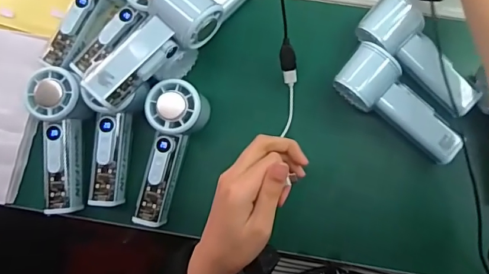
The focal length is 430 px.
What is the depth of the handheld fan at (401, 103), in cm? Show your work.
Opposite edges: (346, 61), (462, 148)
Actual size ≈ 15.6 cm
Apparent size = √((462 - 346)² + (148 - 61)²) = 145 px
Distance from the camera = focal length × actual size / apparent size = 430 × 15.6 / 145 = 46.3 cm
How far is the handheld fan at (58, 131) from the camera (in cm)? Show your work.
Opposite edges: (50, 66), (75, 212)
Actual size ≈ 15.8 cm
Apparent size = √((75 - 50)² + (212 - 66)²) = 148 px
Distance from the camera = focal length × actual size / apparent size = 430 × 15.8 / 148 = 45.9 cm
